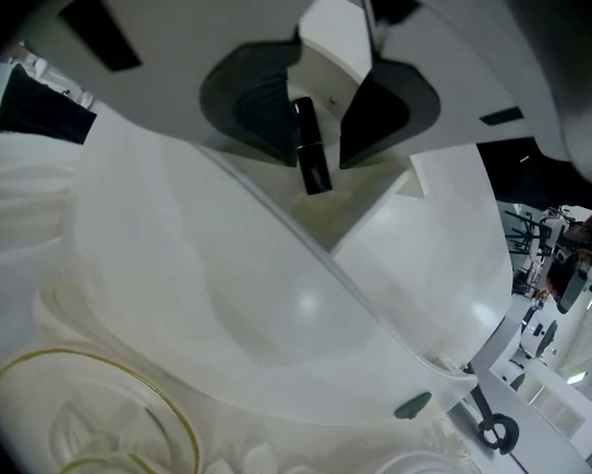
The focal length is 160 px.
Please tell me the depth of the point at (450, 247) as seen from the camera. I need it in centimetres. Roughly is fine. 19
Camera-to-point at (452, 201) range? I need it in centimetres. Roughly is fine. 18
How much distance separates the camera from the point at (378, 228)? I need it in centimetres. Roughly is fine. 18
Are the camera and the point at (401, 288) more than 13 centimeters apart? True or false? true
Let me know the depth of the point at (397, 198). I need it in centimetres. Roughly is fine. 17
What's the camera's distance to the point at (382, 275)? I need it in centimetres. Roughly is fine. 19
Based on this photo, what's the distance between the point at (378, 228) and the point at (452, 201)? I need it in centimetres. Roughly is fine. 14
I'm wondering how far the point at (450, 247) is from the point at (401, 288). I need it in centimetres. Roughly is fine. 11
